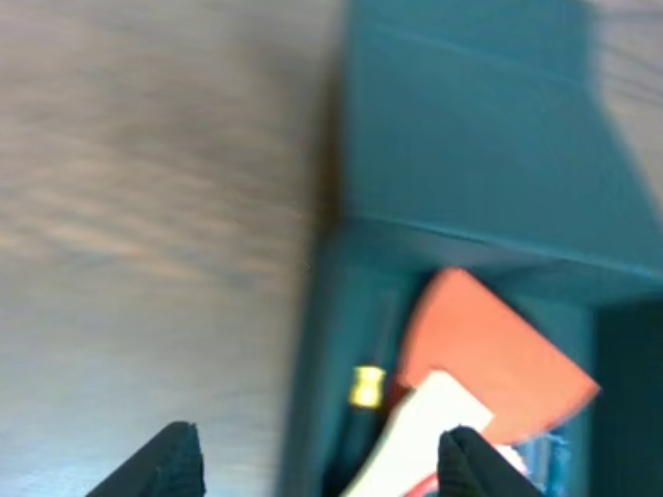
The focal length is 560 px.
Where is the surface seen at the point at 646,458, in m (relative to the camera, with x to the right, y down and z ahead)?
(0.174, 0.116, 0.302)

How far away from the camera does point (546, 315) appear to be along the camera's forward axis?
0.364m

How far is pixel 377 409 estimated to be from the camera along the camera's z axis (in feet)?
1.050

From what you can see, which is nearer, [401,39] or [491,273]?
[491,273]

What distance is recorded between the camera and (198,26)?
35.3 cm

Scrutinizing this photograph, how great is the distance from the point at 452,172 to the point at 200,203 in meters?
0.145

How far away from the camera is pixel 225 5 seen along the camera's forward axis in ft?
1.187

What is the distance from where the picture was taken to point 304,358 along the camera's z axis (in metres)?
0.320

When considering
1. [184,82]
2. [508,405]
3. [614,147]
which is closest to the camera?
[508,405]

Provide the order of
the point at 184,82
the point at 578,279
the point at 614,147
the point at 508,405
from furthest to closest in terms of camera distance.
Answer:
the point at 614,147 → the point at 184,82 → the point at 578,279 → the point at 508,405

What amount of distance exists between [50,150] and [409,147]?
7.93 inches

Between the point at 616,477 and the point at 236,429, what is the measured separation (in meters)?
0.223

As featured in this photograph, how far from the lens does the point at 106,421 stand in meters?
0.286

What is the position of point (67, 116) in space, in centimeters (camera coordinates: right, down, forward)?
(-15.3, -7.6, 31.8)

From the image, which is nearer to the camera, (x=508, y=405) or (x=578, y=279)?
(x=508, y=405)

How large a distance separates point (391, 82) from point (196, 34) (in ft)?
0.417

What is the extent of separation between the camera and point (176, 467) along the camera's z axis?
0.080 m

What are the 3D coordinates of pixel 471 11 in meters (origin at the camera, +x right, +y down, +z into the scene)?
(0.103, -0.175, 0.411)

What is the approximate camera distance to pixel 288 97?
0.357 meters

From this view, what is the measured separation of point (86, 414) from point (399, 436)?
0.163 metres

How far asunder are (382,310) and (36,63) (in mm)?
250

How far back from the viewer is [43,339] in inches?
11.32

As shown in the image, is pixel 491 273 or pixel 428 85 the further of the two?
pixel 428 85
